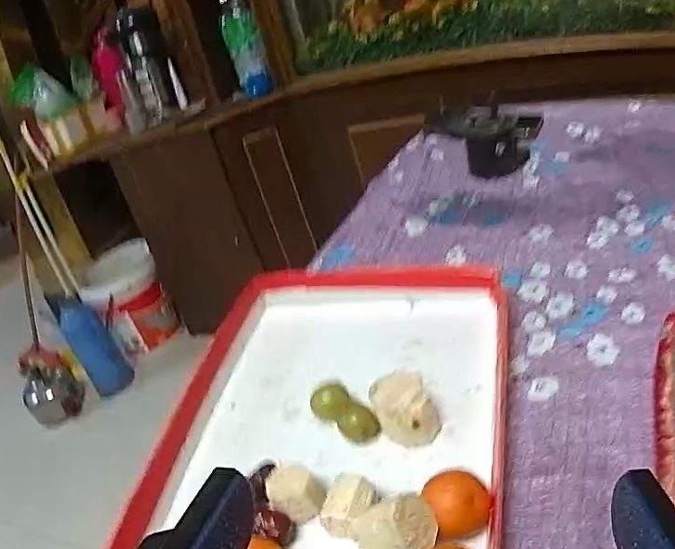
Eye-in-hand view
The direct distance between the surface at <668, 131> and the surface at <599, 401> works out to 1.5 ft.
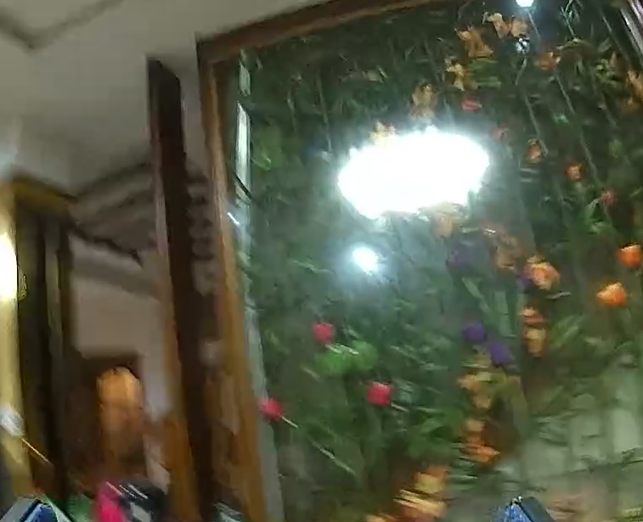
The direct distance between the surface at <499, 31> and the surface at <580, 88> works out to 1.2 ft.
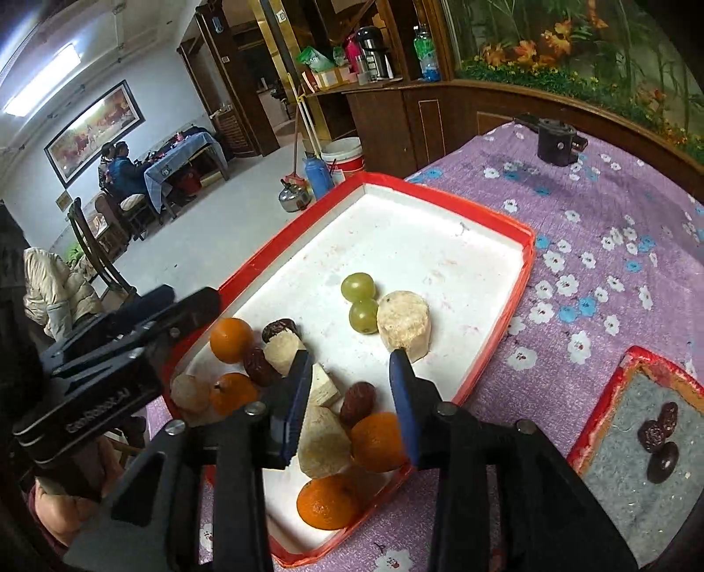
The direct distance between the surface at <288, 434> and the surface at <543, 189> works out to 1.2 ft.
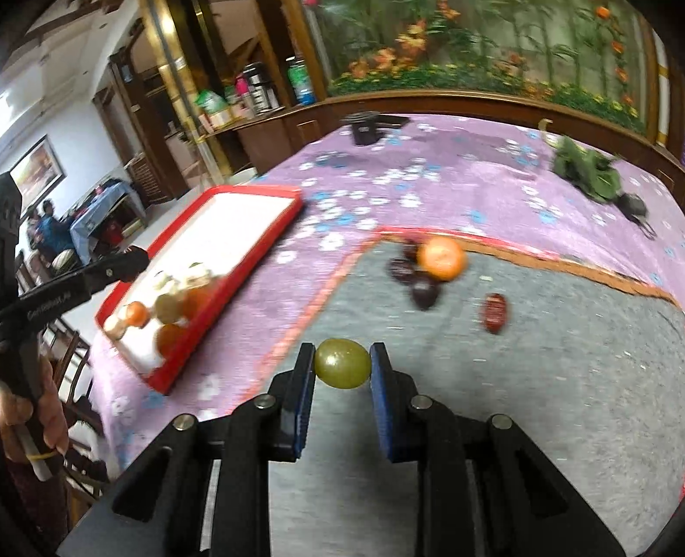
The direct distance between the surface at <500, 118> and the surface at <122, 230> works out to 13.7 ft.
